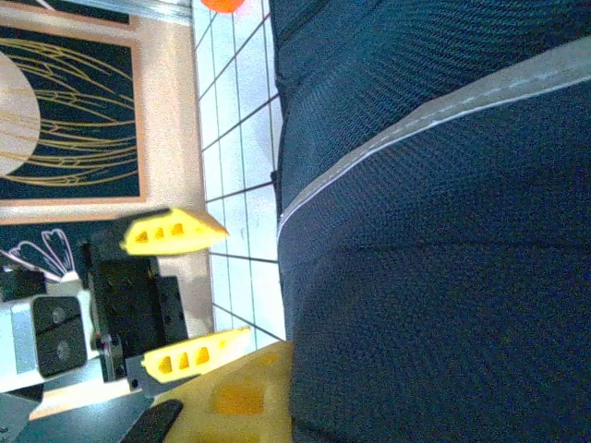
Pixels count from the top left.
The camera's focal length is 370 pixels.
**Please report the distance between the lens and the spot at (274, 157).**
roughly 44.6 cm

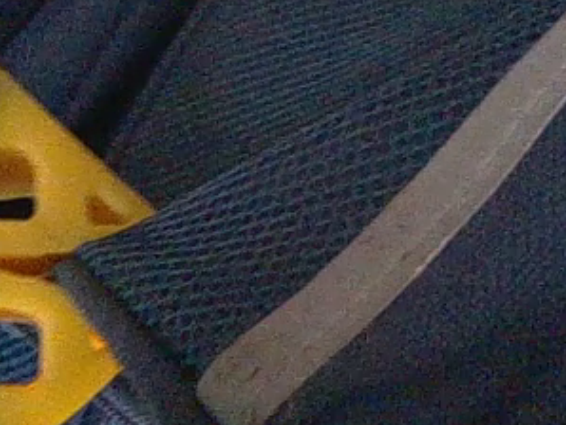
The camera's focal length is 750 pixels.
**Please report the distance between the lens and the spot at (192, 380).**
roughly 7.9 cm

